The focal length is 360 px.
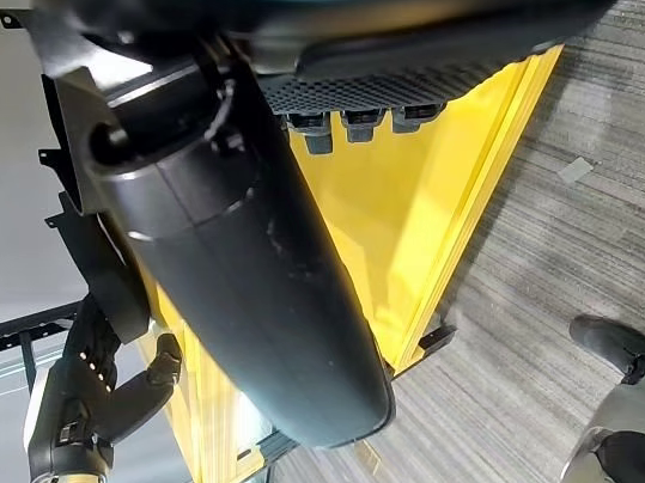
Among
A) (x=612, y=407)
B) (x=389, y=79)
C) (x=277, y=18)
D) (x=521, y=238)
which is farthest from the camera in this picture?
(x=521, y=238)

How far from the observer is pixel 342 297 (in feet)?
0.256

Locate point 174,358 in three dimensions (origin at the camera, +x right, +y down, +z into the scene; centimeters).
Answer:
(-16.0, 12.5, 39.3)

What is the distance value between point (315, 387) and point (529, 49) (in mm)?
76

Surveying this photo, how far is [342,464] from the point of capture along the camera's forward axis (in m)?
1.403

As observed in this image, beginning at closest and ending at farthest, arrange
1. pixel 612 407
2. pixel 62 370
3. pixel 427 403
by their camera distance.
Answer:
pixel 62 370 → pixel 612 407 → pixel 427 403

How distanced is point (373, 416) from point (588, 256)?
66.1cm

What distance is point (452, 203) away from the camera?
45.0cm

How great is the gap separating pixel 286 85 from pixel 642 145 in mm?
647

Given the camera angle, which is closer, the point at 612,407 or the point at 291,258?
the point at 291,258

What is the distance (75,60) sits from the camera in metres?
0.049

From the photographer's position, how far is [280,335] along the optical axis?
71mm

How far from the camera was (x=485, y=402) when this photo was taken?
2.700ft

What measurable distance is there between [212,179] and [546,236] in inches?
28.10

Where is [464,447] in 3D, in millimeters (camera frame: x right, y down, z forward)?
(355, 514, 908)

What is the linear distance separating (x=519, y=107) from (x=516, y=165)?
0.285 metres

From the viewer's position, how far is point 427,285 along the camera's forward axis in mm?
509

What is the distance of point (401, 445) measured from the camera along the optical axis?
1.102m

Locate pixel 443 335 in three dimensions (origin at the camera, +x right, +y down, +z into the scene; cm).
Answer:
(27.4, 21.2, 82.1)

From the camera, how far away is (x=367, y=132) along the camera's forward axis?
0.407 feet

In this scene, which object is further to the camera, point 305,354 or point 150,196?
point 305,354

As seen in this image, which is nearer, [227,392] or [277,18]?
[277,18]

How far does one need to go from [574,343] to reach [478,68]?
2.456 ft
